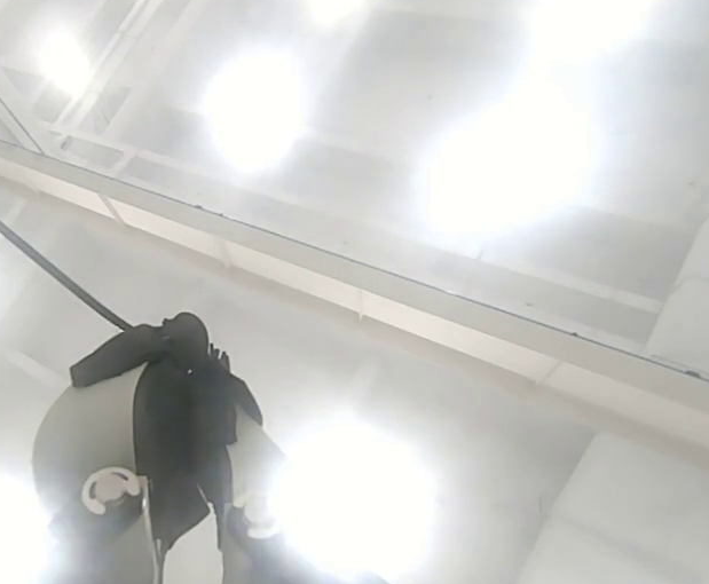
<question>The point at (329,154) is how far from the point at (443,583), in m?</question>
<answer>2.7 meters</answer>
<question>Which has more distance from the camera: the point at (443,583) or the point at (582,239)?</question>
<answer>The point at (582,239)</answer>
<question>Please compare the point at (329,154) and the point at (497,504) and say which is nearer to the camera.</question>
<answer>The point at (497,504)</answer>
